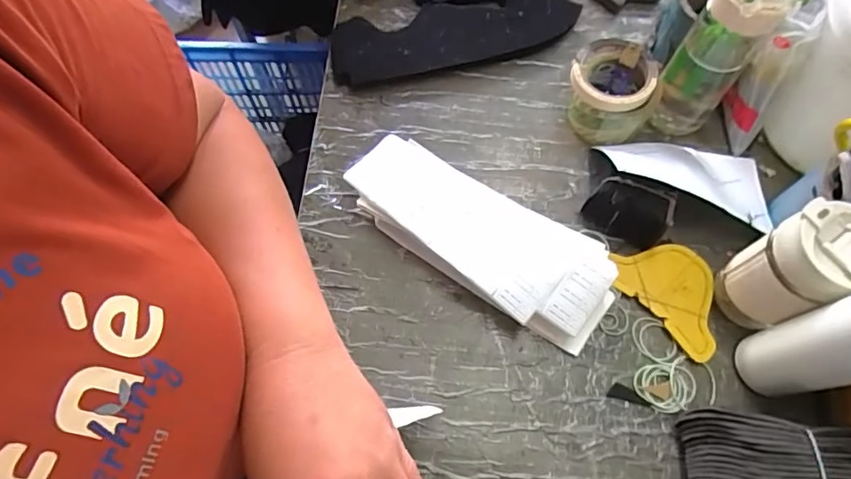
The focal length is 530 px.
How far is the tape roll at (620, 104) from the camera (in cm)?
63.3
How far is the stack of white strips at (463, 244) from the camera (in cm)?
58.2
